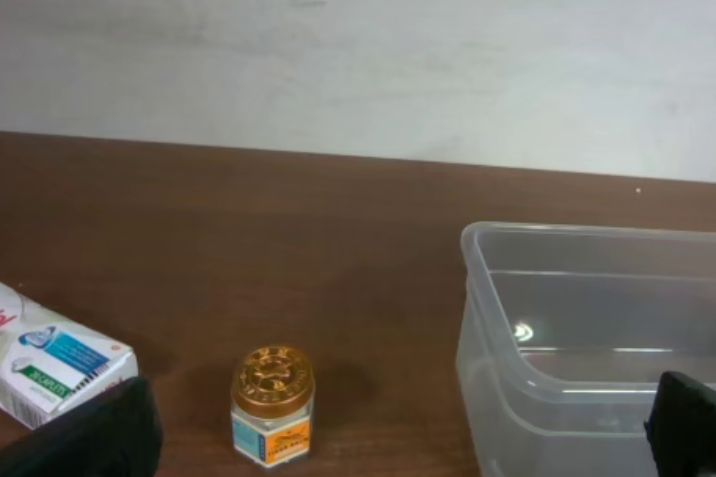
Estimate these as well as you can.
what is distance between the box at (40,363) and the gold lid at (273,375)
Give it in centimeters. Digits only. 12.3
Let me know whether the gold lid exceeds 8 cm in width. nope
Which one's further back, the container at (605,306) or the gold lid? container
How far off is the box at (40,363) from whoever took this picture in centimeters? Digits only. 25.8
